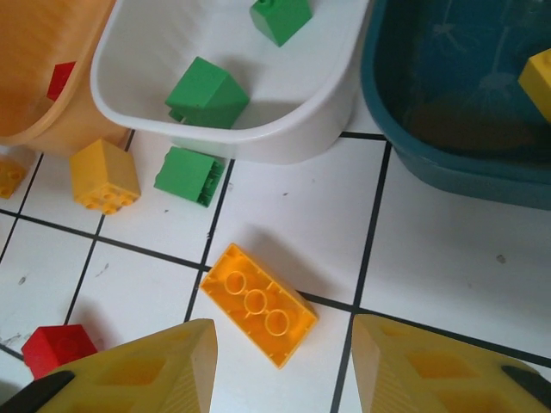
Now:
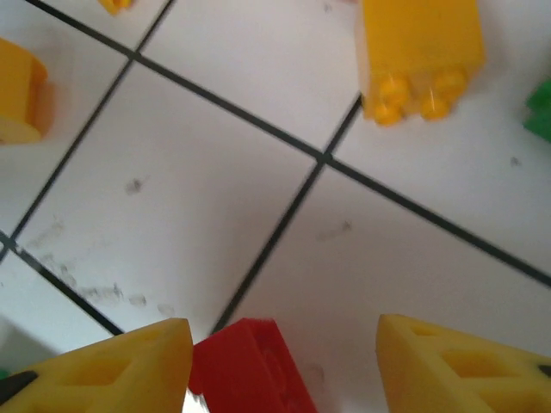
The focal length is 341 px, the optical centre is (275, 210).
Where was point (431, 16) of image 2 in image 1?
[91, 170]
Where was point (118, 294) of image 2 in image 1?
[19, 337]
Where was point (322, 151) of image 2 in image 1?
[94, 234]
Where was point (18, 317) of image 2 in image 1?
out of view
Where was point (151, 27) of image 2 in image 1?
[23, 199]
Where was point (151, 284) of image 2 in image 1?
[33, 326]
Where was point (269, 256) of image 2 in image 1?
[78, 293]
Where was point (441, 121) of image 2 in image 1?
[137, 202]
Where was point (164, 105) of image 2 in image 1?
[32, 235]
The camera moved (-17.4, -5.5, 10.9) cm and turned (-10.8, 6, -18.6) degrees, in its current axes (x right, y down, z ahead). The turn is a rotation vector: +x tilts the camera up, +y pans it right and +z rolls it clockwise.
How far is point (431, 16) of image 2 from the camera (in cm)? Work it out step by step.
In image 1: (91, 170)
Lens distortion: small
Corrected for the turn = (91, 170) rotated by (10.8, -6, 18.6) degrees = (66, 27)
Disparity in x = 66 - 431 = -365 px
Pixels from centre = 66 - 275 = -209 px
Depth = (focal length * move right - pixels from centre * move ahead) / disparity = (341 * (-17.4) - (-209) * 10.9) / (-365) = (-5933.4 - (-2278.1)) / (-365) = -3655.3 / (-365) = 10.0 cm
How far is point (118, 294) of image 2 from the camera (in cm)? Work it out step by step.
In image 1: (19, 337)
Lens distortion: small
Corrected for the turn = (19, 337) rotated by (10.8, -6, 18.6) degrees = (-52, 179)
Disparity in x = -52 - 118 = -170 px
Pixels from centre = -52 - 275 = -327 px
Depth = (focal length * move right - pixels from centre * move ahead) / disparity = (341 * (-17.4) - (-327) * 10.9) / (-170) = (-5933.4 - (-3564.3)) / (-170) = -2369.1 / (-170) = 13.9 cm
